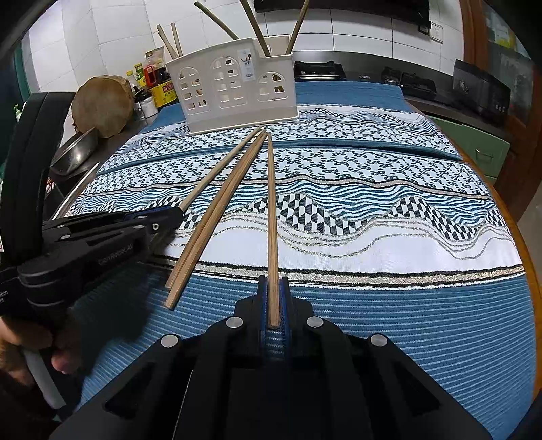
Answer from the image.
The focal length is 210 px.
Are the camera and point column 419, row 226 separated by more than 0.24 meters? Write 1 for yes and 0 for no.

0

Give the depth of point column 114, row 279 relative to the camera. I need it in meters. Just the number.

0.152

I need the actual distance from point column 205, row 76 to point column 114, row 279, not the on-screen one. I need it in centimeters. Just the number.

29.2

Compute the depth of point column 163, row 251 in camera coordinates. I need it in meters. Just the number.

0.163

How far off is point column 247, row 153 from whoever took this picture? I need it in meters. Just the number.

0.229

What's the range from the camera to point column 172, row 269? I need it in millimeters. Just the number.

151

